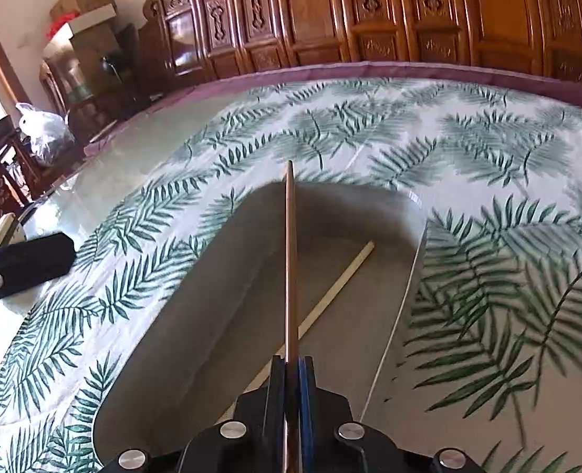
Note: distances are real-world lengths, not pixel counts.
1. How far apart, point to point, are the spot at (12,289) and the spot at (388,58)?
Roughly 123.1 centimeters
2. The spot at (75,424) and the spot at (12,289): which of them is farther from the lens?
The spot at (75,424)
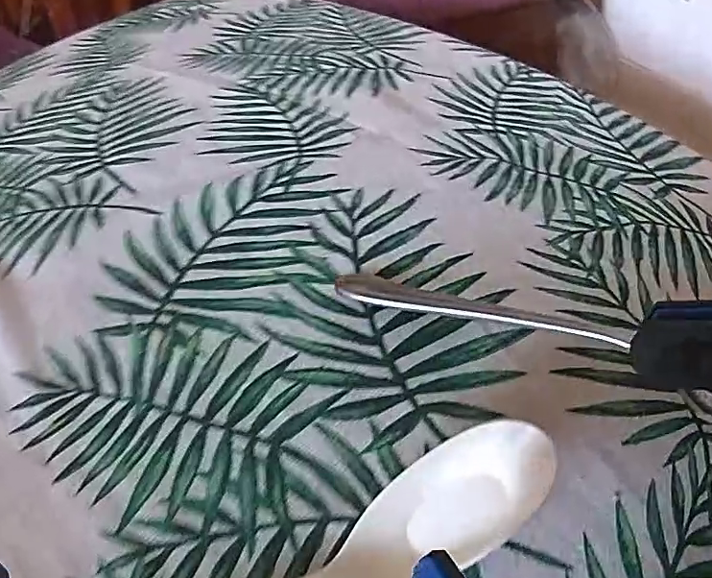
3. How far apart, point to point, are the spot at (216,233) and the spot at (15,147)?
Roughly 17.2 centimeters
4. The spot at (15,147) and the spot at (659,389): which of them is farther from the lens?
The spot at (15,147)
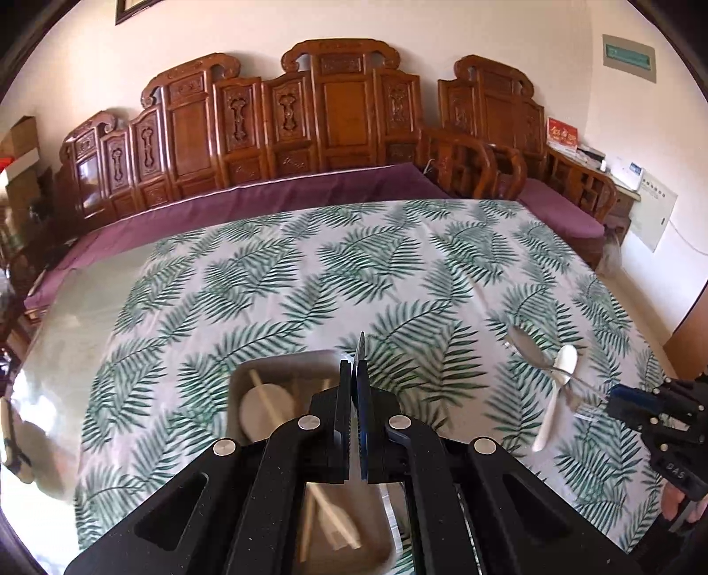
5. How far apart, point to point, are the spot at (478,187) and the spot at (388,473)?
Roughly 83.2 centimeters
6. The spot at (388,473) and the spot at (478,187): which of them is farther from the lens?
The spot at (478,187)
